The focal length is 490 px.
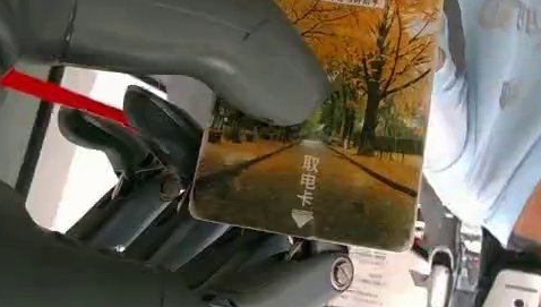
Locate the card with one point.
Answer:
(331, 107)

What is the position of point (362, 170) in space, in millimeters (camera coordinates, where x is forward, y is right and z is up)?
(119, 23, -4)

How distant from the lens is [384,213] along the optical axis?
11.8cm

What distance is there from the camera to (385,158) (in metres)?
0.12

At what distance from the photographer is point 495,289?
1.60 meters

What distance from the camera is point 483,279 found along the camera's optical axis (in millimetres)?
1664

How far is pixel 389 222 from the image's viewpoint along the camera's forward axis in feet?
0.39

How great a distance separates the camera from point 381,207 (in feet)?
0.39

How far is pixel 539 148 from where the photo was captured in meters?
0.58

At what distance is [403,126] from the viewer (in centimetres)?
12.0
